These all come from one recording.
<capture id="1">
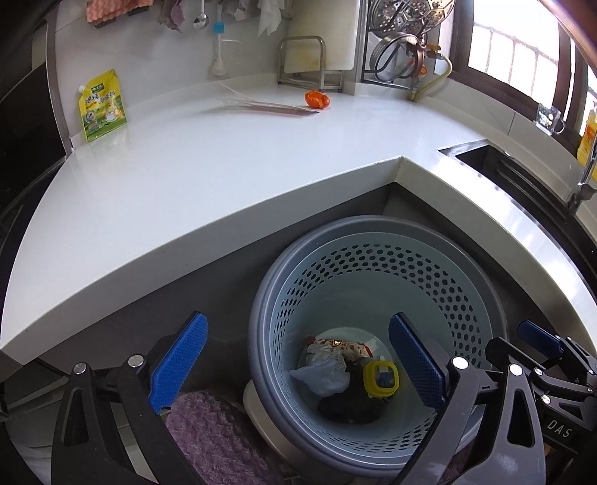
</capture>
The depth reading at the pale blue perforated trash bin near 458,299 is 24 centimeters.
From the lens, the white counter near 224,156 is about 21 centimeters away.
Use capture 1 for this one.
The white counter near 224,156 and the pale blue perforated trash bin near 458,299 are 32 centimeters apart.
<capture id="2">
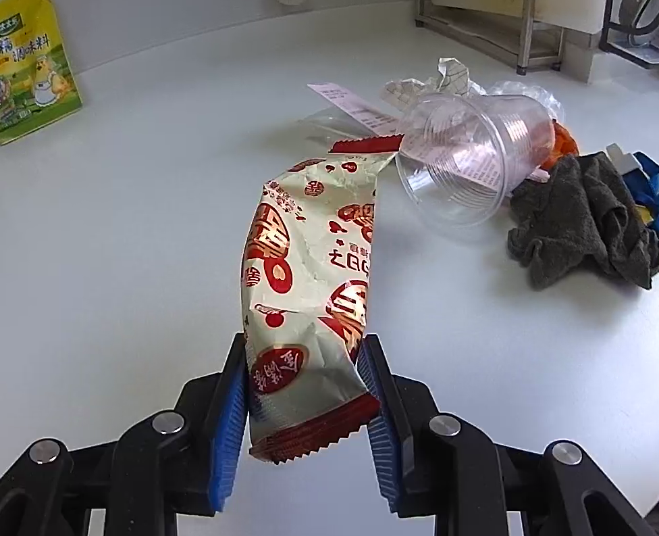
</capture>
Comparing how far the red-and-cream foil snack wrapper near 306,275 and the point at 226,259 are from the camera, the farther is the point at 226,259.
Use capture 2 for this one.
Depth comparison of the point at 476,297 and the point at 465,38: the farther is the point at 465,38.
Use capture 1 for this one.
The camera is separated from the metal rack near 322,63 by 43 centimeters.
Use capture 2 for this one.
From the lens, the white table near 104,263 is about 23 centimeters away.
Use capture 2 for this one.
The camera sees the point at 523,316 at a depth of 19 centimeters.
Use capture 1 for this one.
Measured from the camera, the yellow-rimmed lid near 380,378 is 33 centimeters away.
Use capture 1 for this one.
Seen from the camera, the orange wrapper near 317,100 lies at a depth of 34 centimeters.
